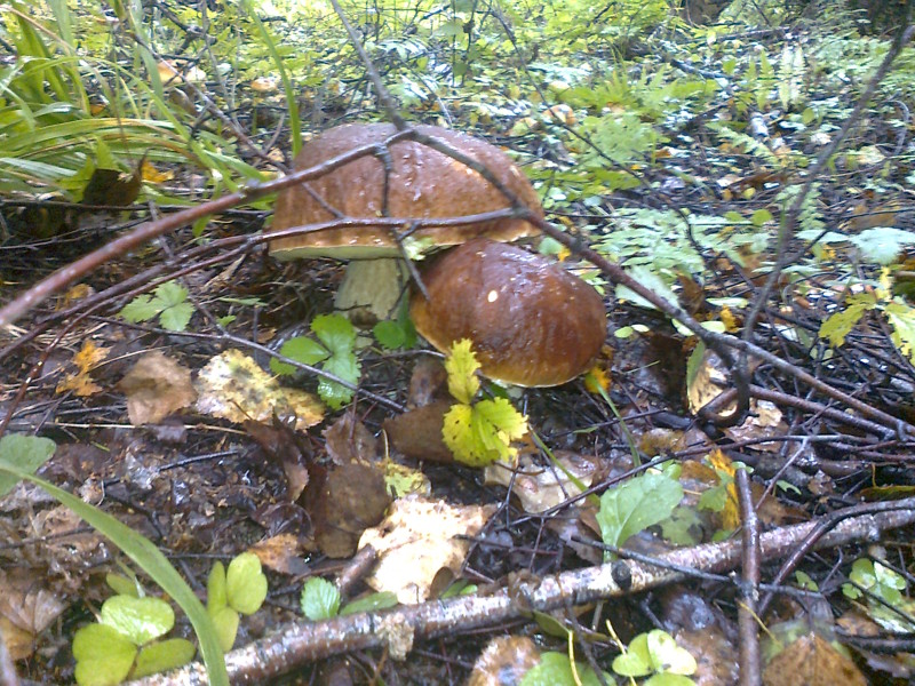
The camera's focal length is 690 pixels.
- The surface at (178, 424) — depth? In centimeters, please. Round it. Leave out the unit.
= 38
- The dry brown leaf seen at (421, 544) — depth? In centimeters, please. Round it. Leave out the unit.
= 33
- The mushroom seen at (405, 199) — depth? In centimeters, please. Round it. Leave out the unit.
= 40
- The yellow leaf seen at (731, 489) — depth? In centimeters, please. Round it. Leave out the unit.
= 34
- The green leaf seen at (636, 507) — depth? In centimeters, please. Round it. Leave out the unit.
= 32
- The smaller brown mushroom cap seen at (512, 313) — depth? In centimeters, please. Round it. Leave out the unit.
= 38
